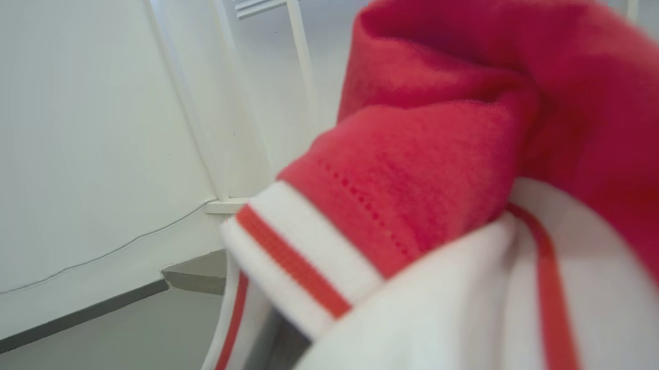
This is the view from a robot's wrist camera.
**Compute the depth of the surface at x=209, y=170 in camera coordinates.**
Somewhere near 96 cm.

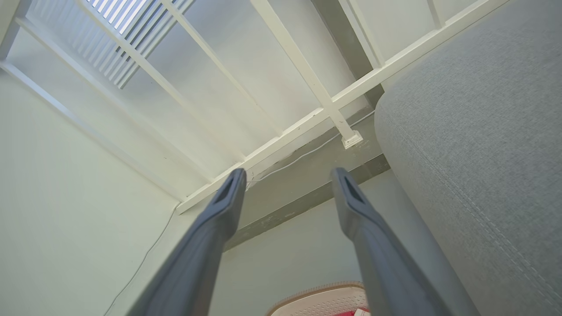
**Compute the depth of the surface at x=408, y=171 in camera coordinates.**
Somewhere near 33 cm.

